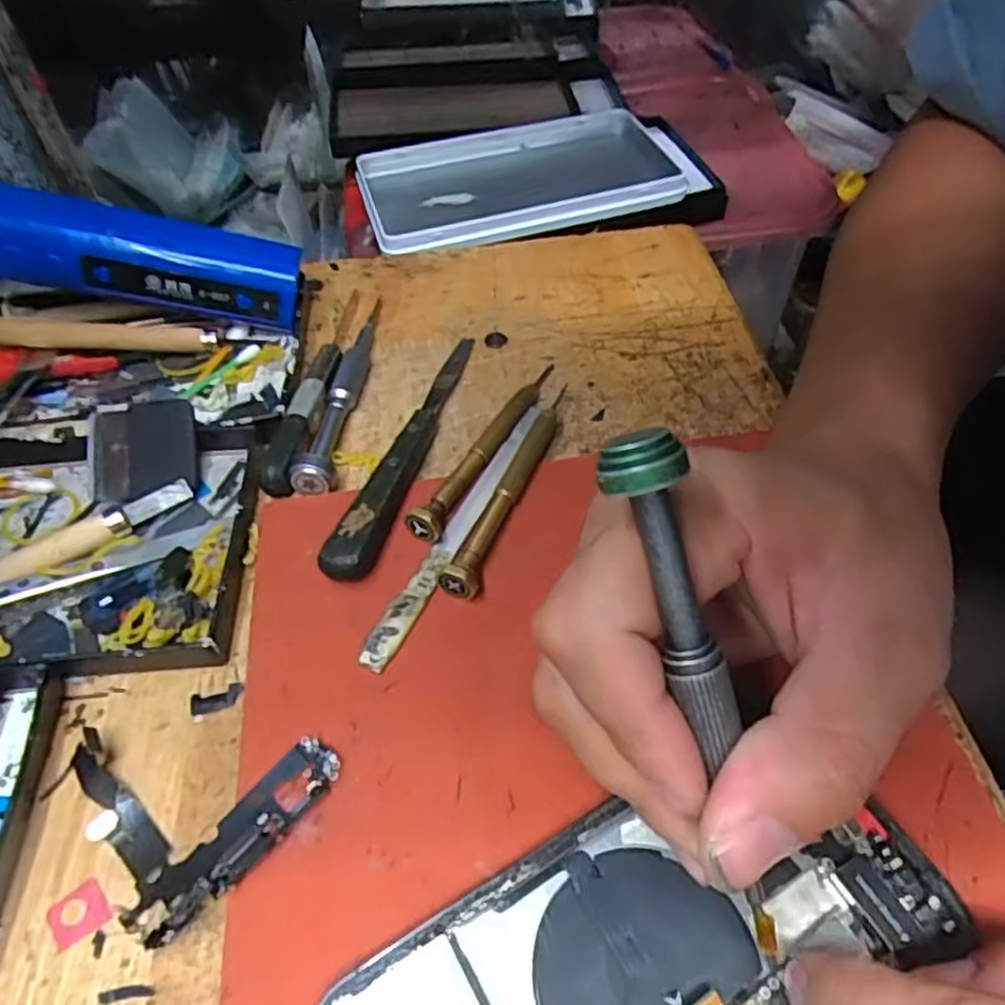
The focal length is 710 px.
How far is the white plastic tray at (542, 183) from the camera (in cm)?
43.1
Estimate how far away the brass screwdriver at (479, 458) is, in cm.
28.1
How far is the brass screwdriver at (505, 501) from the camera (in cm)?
26.8
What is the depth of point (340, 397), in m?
0.298
